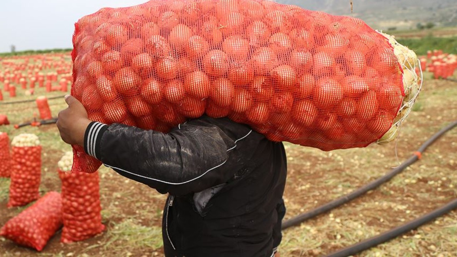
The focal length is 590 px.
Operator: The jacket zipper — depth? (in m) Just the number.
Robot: 1.72
